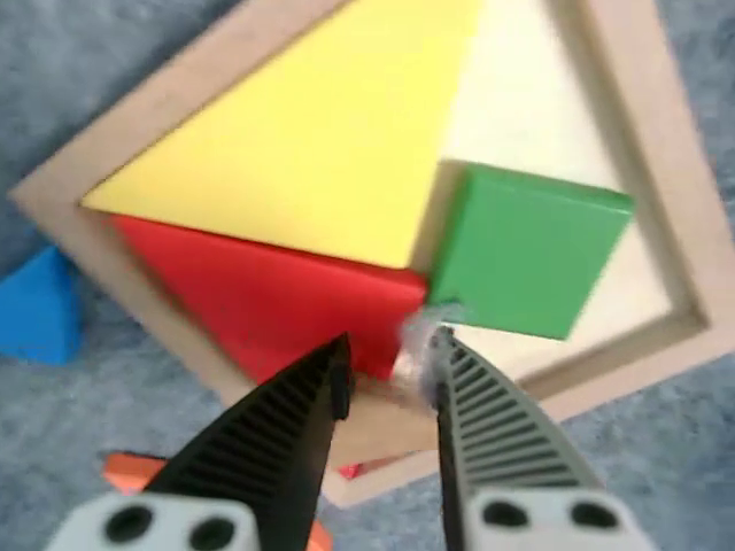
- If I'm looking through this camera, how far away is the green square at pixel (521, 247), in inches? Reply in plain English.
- From the lens, the green square at pixel (521, 247) is about 4.3in away.
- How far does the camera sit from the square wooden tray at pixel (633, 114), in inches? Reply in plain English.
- In this image, the depth of the square wooden tray at pixel (633, 114) is roughly 3.9in.
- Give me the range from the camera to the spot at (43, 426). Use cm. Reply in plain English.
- From the viewpoint of this photo, the spot at (43, 426) is 15.8cm away.
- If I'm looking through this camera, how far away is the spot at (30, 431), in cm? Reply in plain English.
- From the lens, the spot at (30, 431) is about 15.9cm away.
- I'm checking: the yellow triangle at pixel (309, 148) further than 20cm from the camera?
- Nope
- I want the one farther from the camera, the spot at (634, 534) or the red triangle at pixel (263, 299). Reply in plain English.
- When the spot at (634, 534) and the red triangle at pixel (263, 299) are compared by camera distance, the farther is the red triangle at pixel (263, 299).
